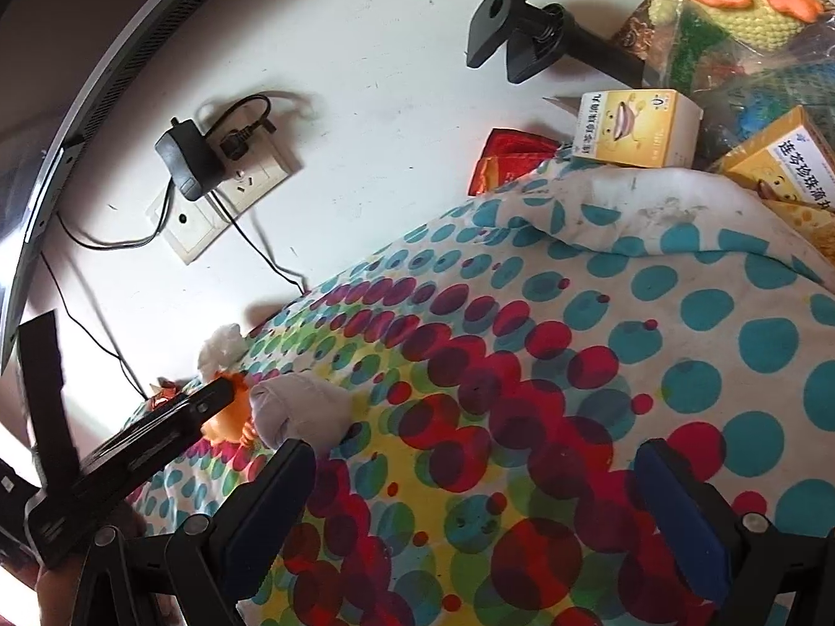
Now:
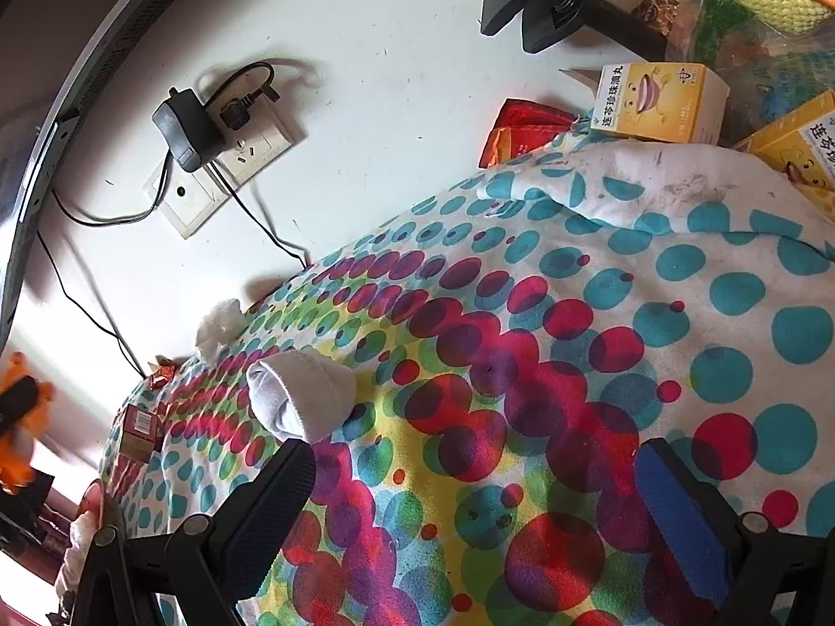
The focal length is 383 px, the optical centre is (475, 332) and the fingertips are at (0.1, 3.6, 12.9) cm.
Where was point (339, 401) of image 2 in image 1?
[336, 420]
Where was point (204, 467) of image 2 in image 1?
[207, 485]
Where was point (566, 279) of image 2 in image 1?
[547, 302]
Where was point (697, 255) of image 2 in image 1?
[669, 275]
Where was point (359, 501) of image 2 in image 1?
[356, 513]
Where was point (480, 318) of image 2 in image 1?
[467, 341]
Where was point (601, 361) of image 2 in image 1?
[579, 379]
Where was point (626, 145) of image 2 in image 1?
[603, 172]
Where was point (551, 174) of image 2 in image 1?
[532, 203]
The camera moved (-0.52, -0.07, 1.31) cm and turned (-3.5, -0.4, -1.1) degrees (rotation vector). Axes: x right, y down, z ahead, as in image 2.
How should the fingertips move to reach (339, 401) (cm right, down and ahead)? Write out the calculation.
In image 1: (336, 420)
Lens distortion: small
With the camera's turn undone = (336, 420) rotated by (3.5, 0.4, 1.1) degrees = (339, 393)
Disparity in y = 393 − 401 = -8 px, too small to triangulate
Estimated depth ≈ 18.1 cm
Right of the camera ≈ -6.8 cm
Down from the camera ≈ 3.4 cm
From the fingertips = (right, down, depth) − fingertips = (-6.8, 3.4, 18.1) − (0.1, 3.6, 12.9) = (-6.9, -0.2, 5.2) cm
Would closing now pinch that exact spot? no
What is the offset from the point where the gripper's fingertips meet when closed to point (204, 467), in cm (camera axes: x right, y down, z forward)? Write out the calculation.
In image 1: (207, 485)
Lens distortion: too large to triangulate
Estimated depth ≈ 23.6 cm
Right of the camera ≈ -21.8 cm
Down from the camera ≈ 10.9 cm
From the fingertips = (right, down, depth) − fingertips = (-21.8, 10.9, 23.6) − (0.1, 3.6, 12.9) = (-21.9, 7.3, 10.7) cm
Would closing now pinch that exact spot? no
